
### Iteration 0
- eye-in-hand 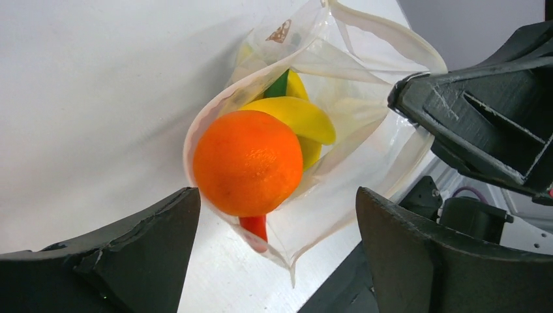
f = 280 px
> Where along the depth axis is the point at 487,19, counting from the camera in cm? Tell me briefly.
Approximately 47.2 cm.

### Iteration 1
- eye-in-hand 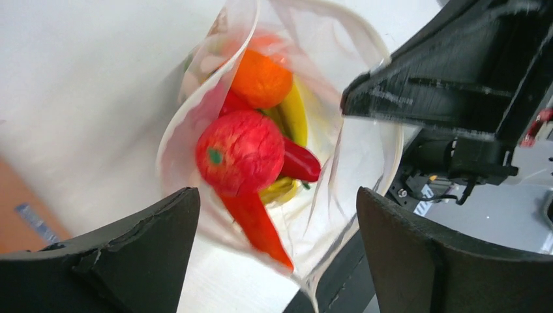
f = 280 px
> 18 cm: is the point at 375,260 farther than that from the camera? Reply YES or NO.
NO
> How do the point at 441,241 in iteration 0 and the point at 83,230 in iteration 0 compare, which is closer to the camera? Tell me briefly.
The point at 441,241 in iteration 0, by the look of it.
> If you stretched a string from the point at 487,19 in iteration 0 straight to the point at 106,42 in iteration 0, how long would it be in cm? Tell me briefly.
58.4 cm
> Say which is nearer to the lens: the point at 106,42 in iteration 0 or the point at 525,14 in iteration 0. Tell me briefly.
The point at 106,42 in iteration 0 is nearer the lens.
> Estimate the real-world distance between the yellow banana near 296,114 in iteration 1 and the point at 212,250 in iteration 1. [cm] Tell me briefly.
20.8 cm or so.
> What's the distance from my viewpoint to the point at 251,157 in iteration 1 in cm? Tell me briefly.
About 19.4 cm from the camera.
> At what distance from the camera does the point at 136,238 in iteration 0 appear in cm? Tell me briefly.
The point at 136,238 in iteration 0 sits about 8.4 cm away.
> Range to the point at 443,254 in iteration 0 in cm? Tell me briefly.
It's 6.9 cm away.
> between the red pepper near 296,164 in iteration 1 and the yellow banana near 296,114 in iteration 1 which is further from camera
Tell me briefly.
I'd go with the yellow banana.
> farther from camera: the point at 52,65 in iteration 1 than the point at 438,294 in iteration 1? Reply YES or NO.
YES
